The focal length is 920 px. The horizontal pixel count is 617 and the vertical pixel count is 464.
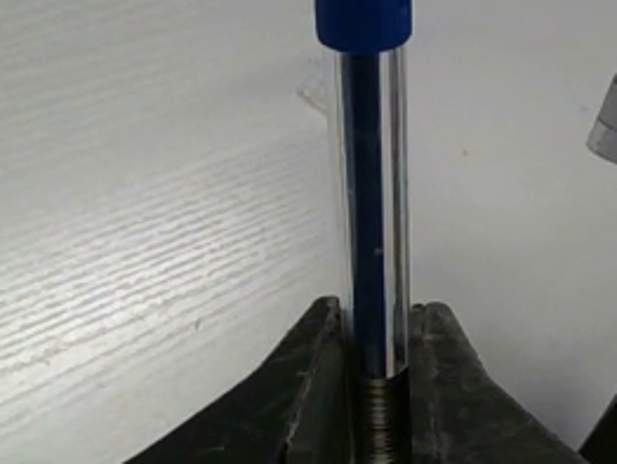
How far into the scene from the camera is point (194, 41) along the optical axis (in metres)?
0.377

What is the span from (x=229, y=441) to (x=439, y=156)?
31.7 centimetres

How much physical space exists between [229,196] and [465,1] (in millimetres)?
174

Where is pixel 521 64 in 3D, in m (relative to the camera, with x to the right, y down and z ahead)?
(0.104, -0.082, 0.440)

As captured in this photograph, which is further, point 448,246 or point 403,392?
point 448,246

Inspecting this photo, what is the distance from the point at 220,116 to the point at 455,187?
0.341 feet

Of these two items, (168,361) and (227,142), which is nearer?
(168,361)

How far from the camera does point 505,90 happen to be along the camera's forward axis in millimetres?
428

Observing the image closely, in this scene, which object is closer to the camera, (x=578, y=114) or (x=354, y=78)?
(x=354, y=78)

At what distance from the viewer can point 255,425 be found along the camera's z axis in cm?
9.4

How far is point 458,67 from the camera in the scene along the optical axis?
0.424 meters

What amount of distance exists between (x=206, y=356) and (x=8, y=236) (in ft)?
0.248

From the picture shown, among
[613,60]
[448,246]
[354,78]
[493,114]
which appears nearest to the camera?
[354,78]

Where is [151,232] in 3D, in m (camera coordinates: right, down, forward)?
(-0.054, 0.000, 0.333)

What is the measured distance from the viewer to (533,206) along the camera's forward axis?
0.402 metres

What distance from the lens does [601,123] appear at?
23.9 cm

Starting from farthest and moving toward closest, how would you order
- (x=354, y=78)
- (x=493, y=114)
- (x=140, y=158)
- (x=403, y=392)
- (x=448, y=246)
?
(x=493, y=114) > (x=448, y=246) > (x=140, y=158) > (x=403, y=392) > (x=354, y=78)

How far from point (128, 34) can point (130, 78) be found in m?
0.021

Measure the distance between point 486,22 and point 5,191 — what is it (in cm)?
24.2

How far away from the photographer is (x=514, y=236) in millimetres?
391

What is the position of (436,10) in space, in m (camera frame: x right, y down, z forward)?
(0.062, -0.106, 0.436)

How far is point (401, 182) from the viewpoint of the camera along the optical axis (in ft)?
0.361

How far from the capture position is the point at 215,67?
37.5 cm
